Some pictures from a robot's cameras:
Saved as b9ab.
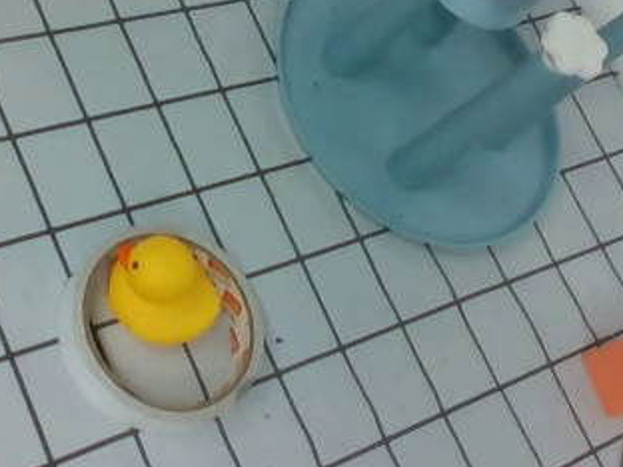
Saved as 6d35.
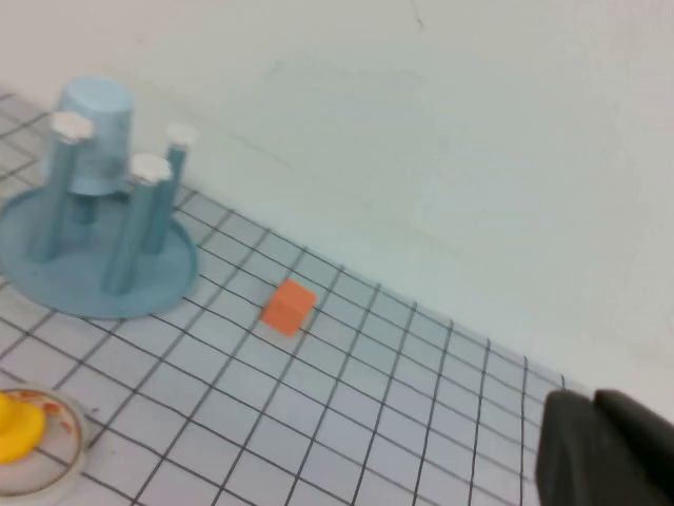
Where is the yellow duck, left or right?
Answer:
left
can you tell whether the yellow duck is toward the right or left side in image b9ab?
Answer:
left
